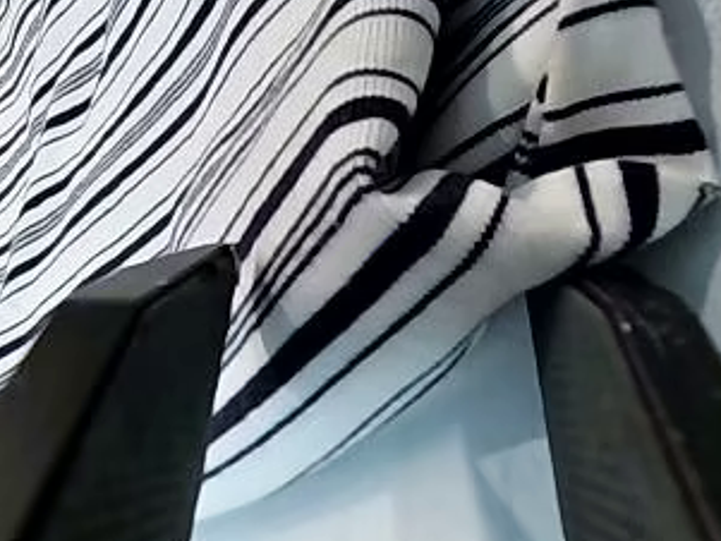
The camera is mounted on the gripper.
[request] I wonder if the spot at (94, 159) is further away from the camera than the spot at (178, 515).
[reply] yes
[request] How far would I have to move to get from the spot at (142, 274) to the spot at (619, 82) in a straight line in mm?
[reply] 58
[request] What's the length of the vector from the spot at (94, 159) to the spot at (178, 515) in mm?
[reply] 138
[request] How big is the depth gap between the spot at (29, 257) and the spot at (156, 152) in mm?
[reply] 36
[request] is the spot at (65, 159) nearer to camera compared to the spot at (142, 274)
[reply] no
